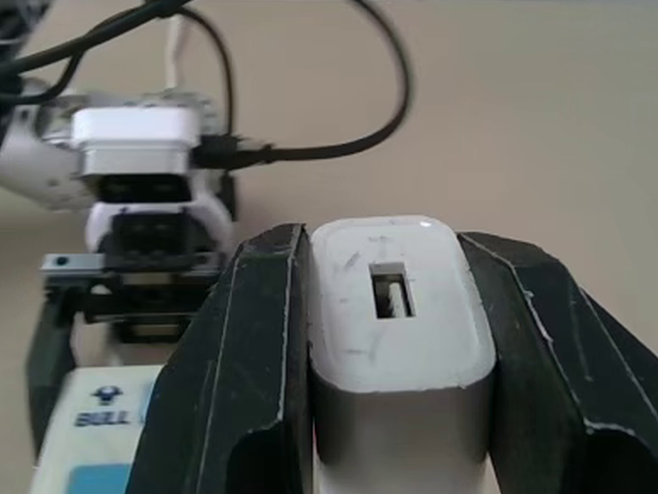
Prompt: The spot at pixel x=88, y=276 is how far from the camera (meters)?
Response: 0.29 meters

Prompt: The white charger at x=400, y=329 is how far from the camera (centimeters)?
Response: 8 centimeters

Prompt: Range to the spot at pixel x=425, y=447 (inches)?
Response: 3 inches

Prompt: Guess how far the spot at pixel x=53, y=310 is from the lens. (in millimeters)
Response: 288 millimeters

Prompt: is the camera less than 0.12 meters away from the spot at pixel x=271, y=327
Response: yes

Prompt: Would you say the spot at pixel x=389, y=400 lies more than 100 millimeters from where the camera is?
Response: no

